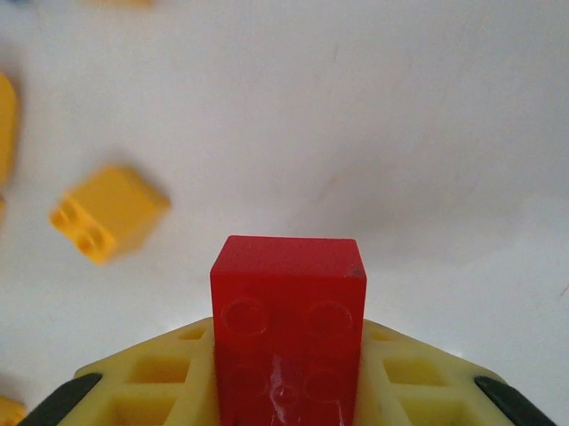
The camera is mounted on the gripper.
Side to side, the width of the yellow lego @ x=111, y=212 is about 3.6 cm.
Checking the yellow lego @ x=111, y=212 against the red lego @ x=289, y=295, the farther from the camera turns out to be the yellow lego.
